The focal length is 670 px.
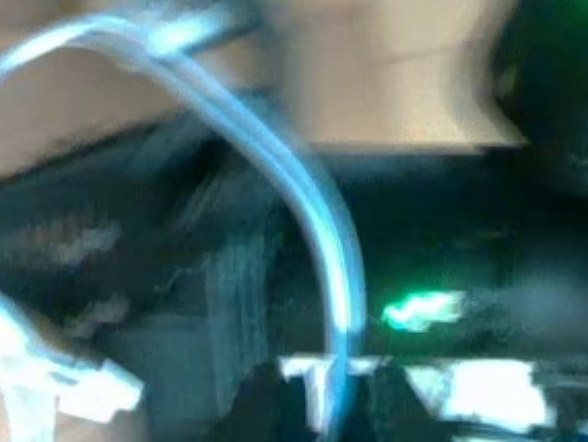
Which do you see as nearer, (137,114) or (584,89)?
(584,89)

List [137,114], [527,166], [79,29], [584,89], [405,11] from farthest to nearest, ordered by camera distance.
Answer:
[405,11] > [137,114] > [79,29] > [527,166] > [584,89]

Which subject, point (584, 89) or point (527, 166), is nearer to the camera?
point (584, 89)

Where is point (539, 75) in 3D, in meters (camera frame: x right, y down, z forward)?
(0.048, -0.029, 0.127)

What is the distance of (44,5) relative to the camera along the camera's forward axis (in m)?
0.458

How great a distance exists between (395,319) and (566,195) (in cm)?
4.8

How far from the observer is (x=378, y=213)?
0.158m

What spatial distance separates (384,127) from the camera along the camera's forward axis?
0.839m

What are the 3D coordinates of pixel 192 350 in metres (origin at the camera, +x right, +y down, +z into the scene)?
(-0.023, 0.029, 0.159)

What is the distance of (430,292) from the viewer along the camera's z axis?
0.508 ft

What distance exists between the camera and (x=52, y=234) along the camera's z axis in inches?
6.78

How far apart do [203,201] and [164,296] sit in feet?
0.080

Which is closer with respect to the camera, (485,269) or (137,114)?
(485,269)

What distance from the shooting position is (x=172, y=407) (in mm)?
161

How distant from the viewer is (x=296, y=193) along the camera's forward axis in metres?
0.158

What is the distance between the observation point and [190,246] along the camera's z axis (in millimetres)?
158

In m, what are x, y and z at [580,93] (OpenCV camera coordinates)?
(0.055, -0.024, 0.123)

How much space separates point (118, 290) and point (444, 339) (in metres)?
0.079

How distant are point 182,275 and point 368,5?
28.91 inches

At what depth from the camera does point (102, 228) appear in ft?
0.538

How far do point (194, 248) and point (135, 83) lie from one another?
0.391 metres

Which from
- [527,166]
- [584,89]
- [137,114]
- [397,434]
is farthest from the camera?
[137,114]

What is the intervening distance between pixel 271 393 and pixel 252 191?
3.07 inches
